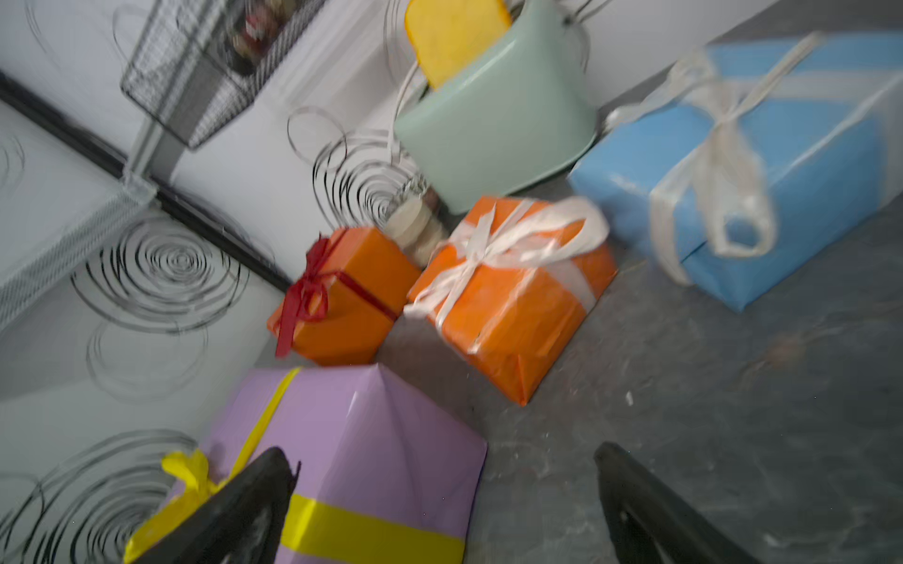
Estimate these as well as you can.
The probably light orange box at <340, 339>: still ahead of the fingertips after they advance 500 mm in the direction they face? no
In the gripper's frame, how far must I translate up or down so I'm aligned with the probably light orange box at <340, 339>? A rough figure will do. down by 158 mm
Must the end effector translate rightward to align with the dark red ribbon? no
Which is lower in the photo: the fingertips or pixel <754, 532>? pixel <754, 532>
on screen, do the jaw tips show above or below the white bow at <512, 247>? below
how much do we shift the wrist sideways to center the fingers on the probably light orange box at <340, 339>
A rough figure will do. left by 135 mm
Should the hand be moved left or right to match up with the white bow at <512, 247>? right
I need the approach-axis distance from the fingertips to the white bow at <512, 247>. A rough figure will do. 169 mm
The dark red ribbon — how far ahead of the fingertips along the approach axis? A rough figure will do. 307 mm
